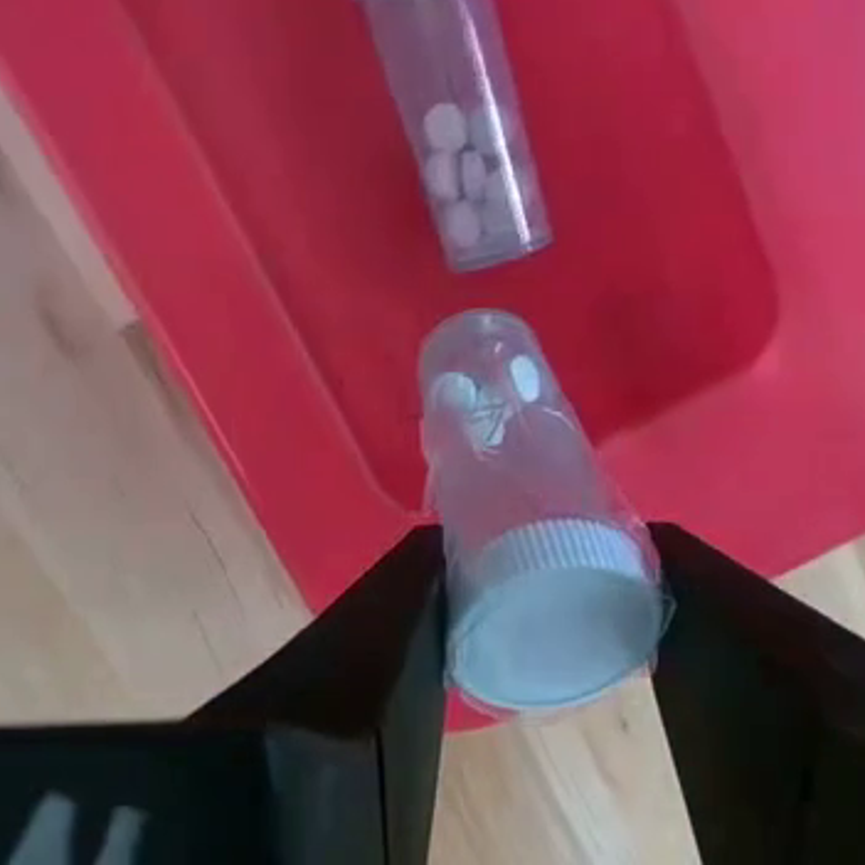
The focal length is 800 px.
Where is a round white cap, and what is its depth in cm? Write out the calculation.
Location: (558, 605)
Edge pixels: (452, 616), (664, 616)
Size in the image = 664 - 452 = 212 px
Real size ≈ 2.4 cm
Distance from the camera = focal length × real size / size in the image = 800 × 2.4 / 212 = 9.1 cm
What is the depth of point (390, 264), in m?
0.18
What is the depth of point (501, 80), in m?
0.16
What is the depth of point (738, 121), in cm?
17.6
